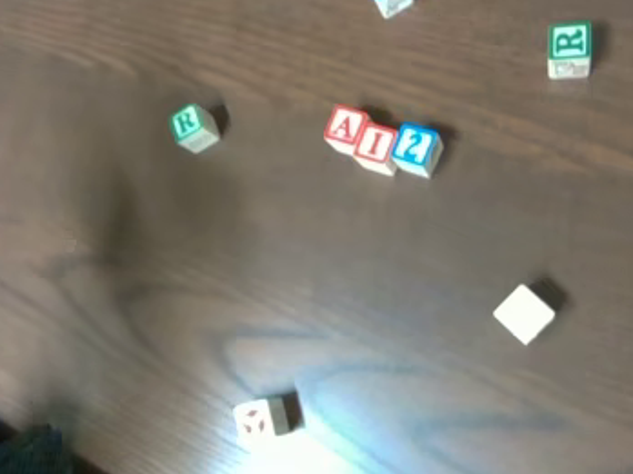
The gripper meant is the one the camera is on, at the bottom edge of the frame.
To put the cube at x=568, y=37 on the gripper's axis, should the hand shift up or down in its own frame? It's up in the gripper's frame.
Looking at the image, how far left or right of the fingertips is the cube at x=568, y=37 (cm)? Probably 16.0 centimeters to the right.
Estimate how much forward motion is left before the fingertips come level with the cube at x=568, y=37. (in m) Still 0.389 meters.
